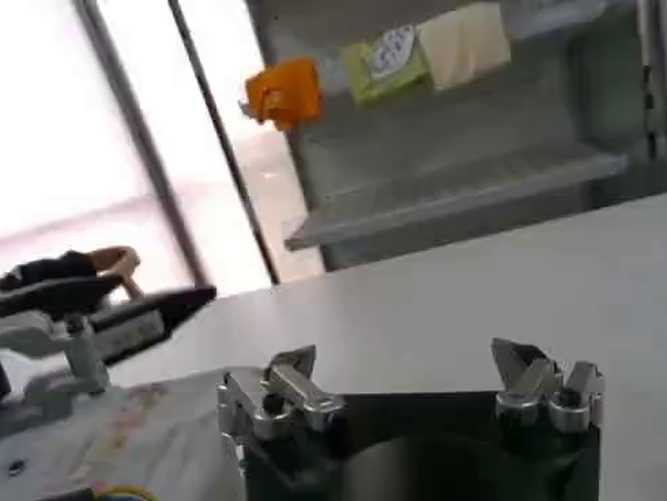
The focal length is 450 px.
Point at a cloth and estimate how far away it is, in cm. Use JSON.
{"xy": [464, 41], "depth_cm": 104.1}
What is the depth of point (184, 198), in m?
1.898
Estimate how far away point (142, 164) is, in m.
1.865
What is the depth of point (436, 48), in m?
1.047
